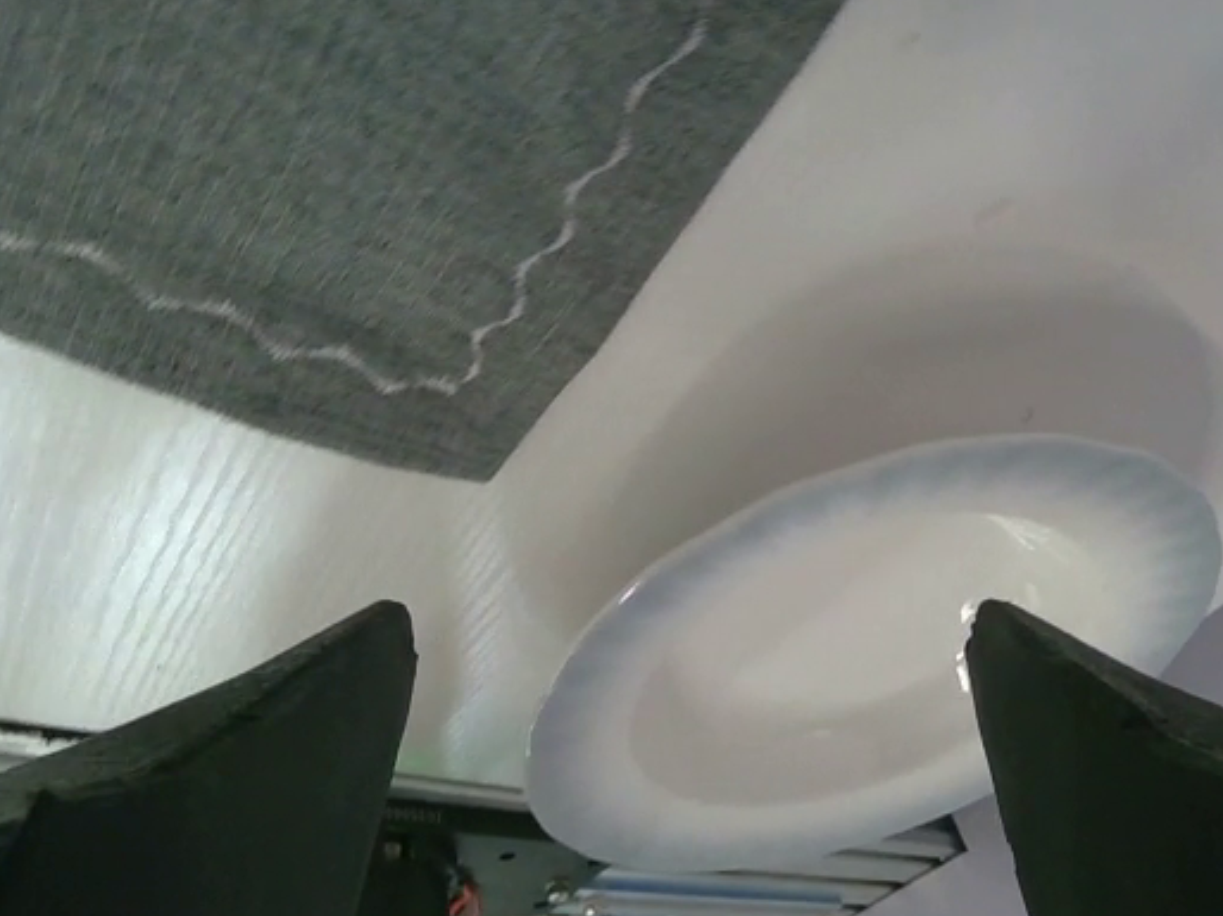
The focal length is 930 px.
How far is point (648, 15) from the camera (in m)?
0.153
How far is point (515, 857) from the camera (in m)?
0.378
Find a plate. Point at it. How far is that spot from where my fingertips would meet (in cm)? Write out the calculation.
Where the fingertips would meet: at (688, 614), depth ≈ 14.9 cm
Plate: at (764, 710), depth ≈ 31.5 cm
Ahead = object depth - fingertip depth = 31.5 - 14.9 = 16.6 cm
Right of the fingertips ≈ 2.4 cm
Down from the fingertips ≈ 5.1 cm
Total distance = √(ahead² + right² + down²) = √(16.6² + 2.4² + 5.1²) = 17.5 cm
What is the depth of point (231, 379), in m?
0.184
